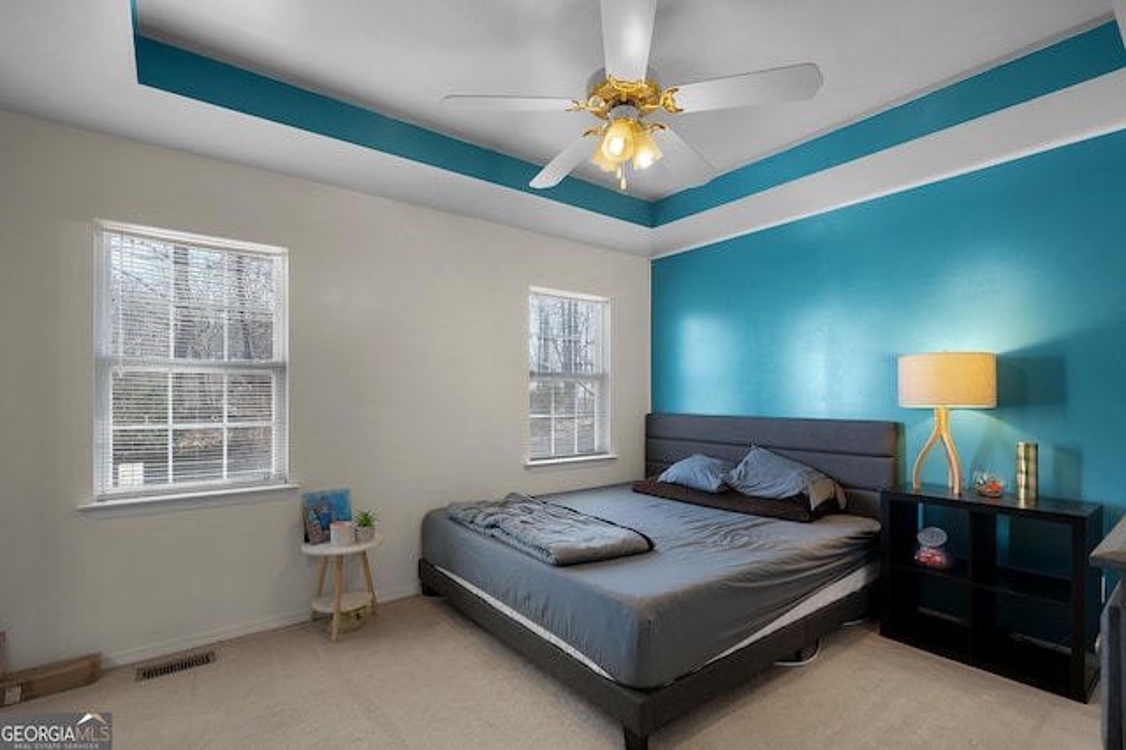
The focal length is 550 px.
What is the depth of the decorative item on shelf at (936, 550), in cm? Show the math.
Endpoints: (933, 526), (933, 568)
True size: about 21.6 cm
Size in pixels = 568 - 526 = 42 px
Distance from the camera = focal length * true size / size in pixels = 550 * 21.6 / 42 = 282.9 cm
